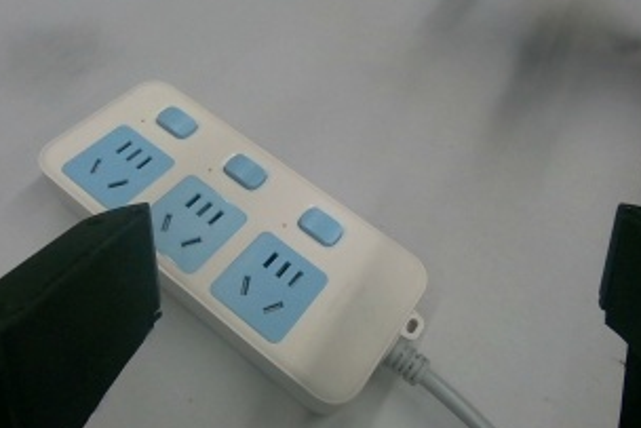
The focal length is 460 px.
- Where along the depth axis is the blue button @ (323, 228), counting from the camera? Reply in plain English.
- That's 19.4 cm.
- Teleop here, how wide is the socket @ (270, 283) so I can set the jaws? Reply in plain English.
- Roughly 3.3 cm.
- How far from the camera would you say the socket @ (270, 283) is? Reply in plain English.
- 17.9 cm, roughly.
